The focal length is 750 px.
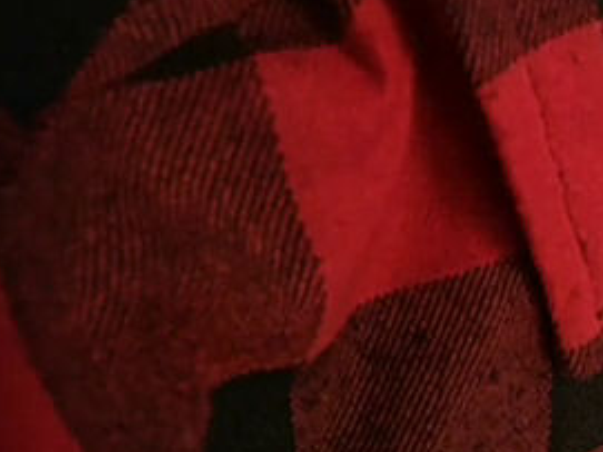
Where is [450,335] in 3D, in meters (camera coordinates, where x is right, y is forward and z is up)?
(0.018, 0.086, -0.013)

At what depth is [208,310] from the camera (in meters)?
0.067

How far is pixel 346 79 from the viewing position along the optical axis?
71mm

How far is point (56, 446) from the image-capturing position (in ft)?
0.203

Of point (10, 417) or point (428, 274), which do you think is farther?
point (428, 274)

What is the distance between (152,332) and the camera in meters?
0.065

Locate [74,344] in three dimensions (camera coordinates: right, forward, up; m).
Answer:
(-0.019, 0.062, -0.010)

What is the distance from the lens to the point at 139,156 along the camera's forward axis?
63 mm

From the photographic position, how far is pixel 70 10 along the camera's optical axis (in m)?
0.062

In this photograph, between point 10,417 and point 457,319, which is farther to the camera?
point 457,319

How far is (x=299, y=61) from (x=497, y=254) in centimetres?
3.4

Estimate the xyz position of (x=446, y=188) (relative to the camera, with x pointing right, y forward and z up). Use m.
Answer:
(0.016, 0.082, 0.004)

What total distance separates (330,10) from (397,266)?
0.029 meters

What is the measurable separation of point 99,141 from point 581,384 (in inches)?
2.79

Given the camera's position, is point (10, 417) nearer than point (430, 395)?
Yes

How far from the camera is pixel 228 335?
6.8cm

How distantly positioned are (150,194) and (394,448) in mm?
45

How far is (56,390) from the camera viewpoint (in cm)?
6.2

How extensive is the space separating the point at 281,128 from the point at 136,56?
1.5 cm

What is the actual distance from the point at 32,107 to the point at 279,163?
0.023 m

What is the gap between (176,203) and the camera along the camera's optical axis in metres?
0.064
